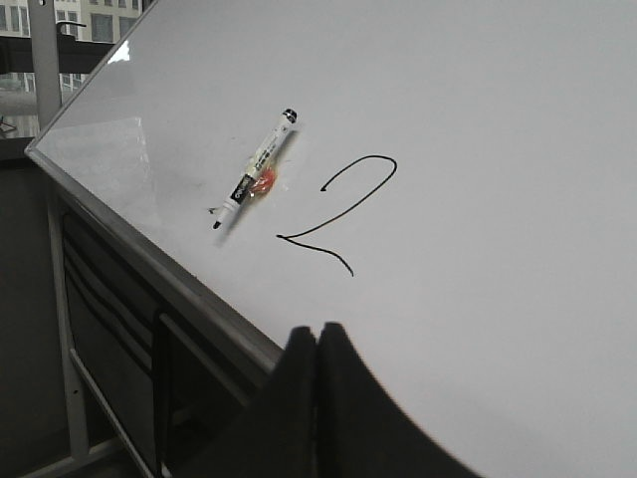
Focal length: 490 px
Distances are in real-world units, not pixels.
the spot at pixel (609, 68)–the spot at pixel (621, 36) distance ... 3.0cm.
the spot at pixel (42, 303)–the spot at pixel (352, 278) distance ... 91.9cm.
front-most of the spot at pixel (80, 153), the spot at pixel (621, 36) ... The spot at pixel (621, 36).
